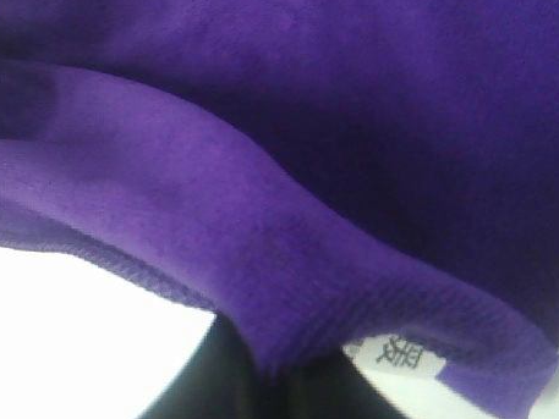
How distant is the spot at [333, 165] from the cloth at [297, 81], in centimeters? Digits only. 2.9
How distant is the spot at [237, 370] from the spot at [124, 69], in centimeters? Digits only. 15.4
How distant is the spot at [303, 105] from the spot at [192, 329], in centimeters? Digits only. 10.4
How distant is the spot at [261, 125] from the spot at [518, 169], in centimeters? Digits only. 7.6
